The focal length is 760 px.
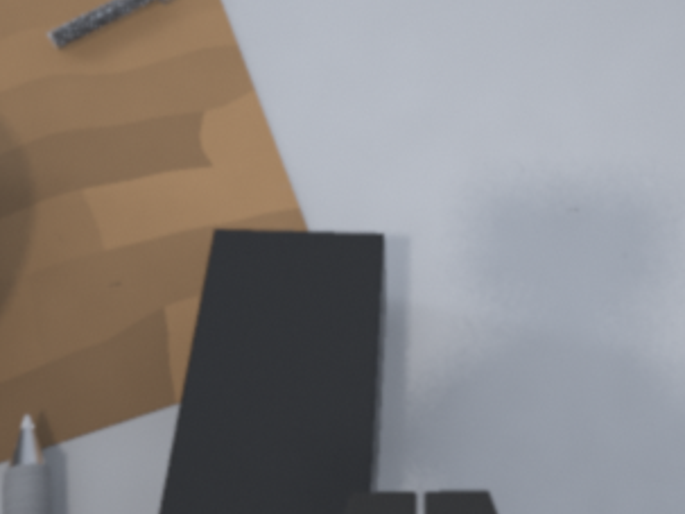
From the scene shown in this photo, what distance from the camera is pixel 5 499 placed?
0.701ft

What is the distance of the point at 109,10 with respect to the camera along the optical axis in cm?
32.4

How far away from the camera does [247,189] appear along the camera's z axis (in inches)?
11.04

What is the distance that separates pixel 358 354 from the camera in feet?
0.66

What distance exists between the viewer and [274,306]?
0.21m
